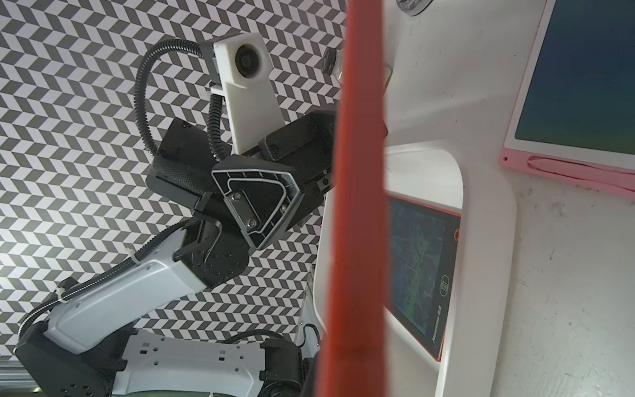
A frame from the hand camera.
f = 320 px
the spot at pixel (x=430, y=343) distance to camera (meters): 0.339
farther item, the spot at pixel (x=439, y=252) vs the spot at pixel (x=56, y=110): spot at pixel (x=56, y=110)
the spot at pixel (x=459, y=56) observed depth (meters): 0.372
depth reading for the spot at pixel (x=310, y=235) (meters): 0.819
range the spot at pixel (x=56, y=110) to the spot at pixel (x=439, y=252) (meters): 0.708
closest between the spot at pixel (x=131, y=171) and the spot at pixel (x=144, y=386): spot at pixel (x=144, y=386)
